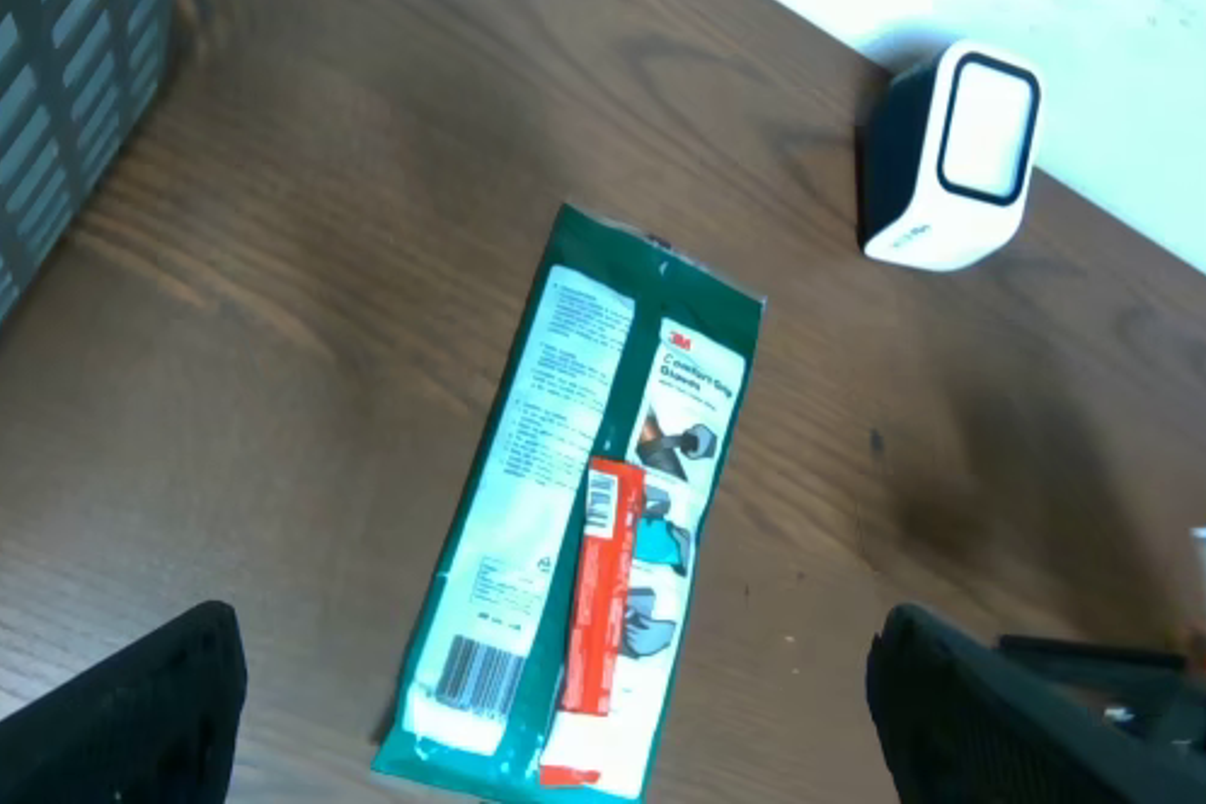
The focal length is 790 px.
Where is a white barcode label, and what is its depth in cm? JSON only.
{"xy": [483, 669], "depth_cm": 36.7}
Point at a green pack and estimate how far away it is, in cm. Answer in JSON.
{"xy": [633, 345], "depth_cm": 43.1}
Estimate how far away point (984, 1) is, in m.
0.494
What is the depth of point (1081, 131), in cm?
56.8
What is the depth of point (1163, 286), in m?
0.636
